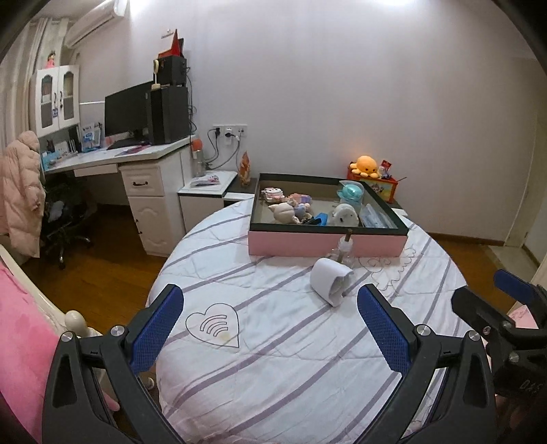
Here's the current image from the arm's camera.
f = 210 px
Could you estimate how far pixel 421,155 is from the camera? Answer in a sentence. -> Pixel 421,155 appears at a camera distance of 125.6 cm.
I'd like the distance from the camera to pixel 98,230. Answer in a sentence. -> The picture puts pixel 98,230 at a depth of 152.5 cm.
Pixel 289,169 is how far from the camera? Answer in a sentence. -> Looking through the camera, pixel 289,169 is about 146.0 cm away.
